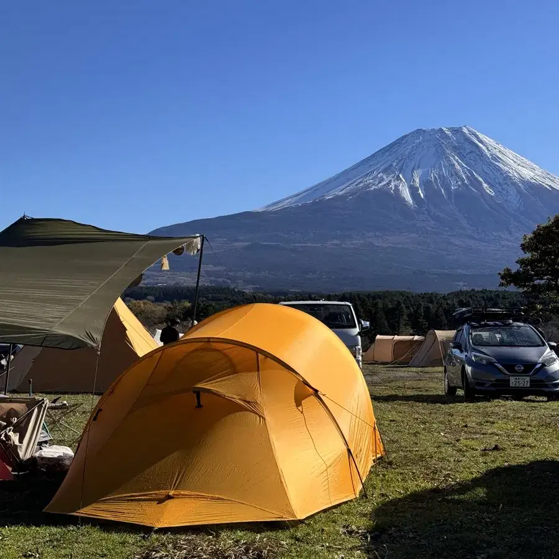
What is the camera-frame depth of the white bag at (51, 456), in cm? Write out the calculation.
Opposite edges: (34, 457), (73, 458)
Actual size across the view: about 38.6 cm
Apparent size = sqrt((73 - 34)^2 + (458 - 457)^2) = 39 px
Focal length: about 690 px
Distance = focal length * actual size / apparent size = 690 * 38.6 / 39 = 682.9 cm
